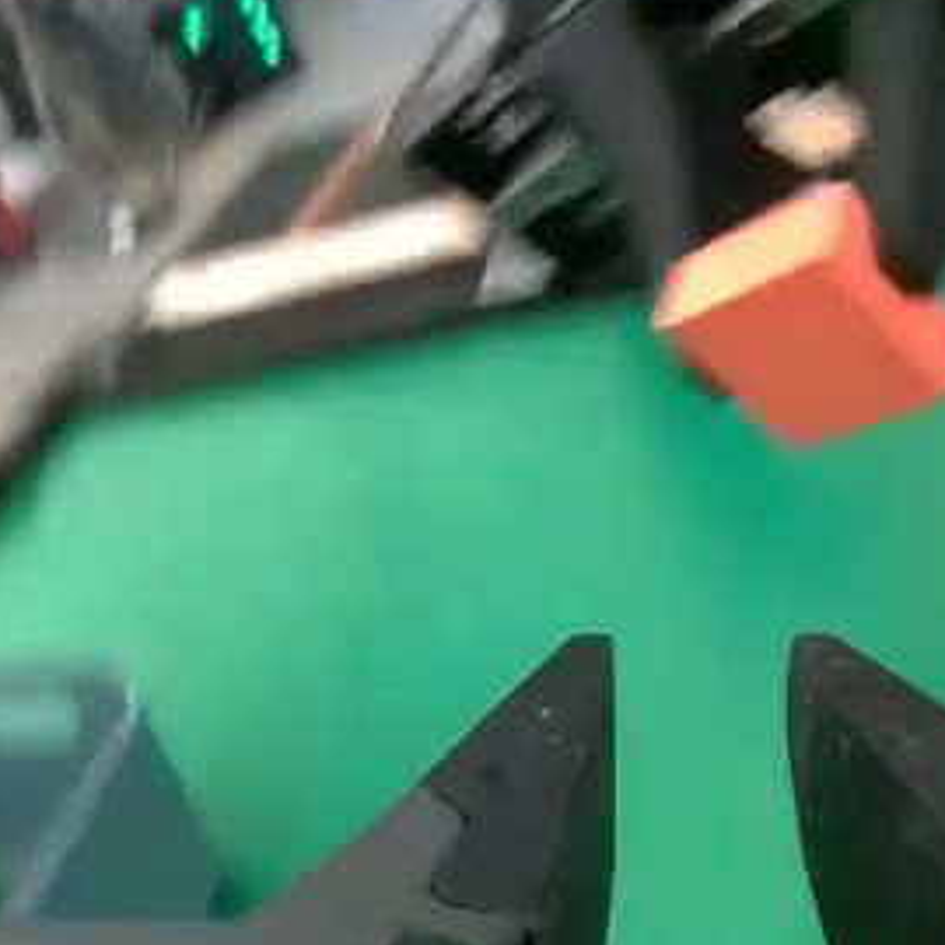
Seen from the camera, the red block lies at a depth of 156 mm.
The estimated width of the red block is 29 mm.
